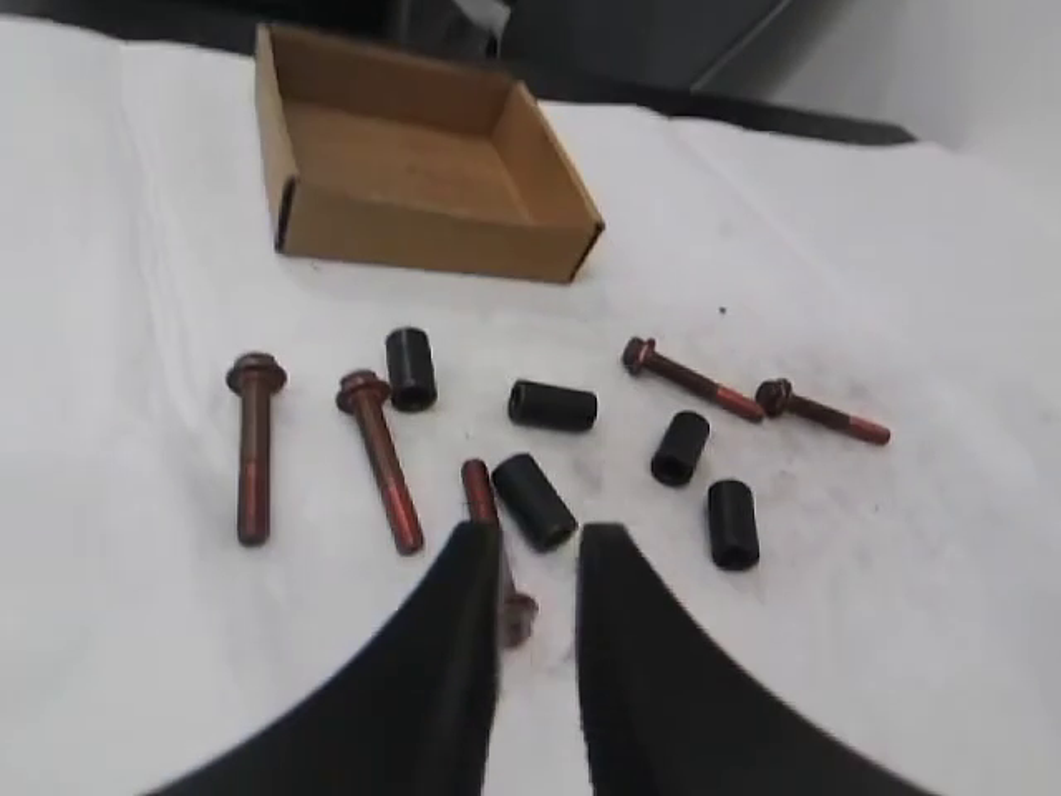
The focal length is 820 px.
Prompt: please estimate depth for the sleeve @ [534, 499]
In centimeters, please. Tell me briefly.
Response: Relative to the camera, the sleeve @ [534, 499] sits at a depth of 28.5 centimeters.

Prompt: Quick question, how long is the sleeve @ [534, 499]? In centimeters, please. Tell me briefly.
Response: Physically, the sleeve @ [534, 499] is about 3.6 centimeters in length.

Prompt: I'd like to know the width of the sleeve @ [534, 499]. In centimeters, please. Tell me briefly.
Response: A grasp on the sleeve @ [534, 499] requires a jaw opening of about 1.8 centimeters.

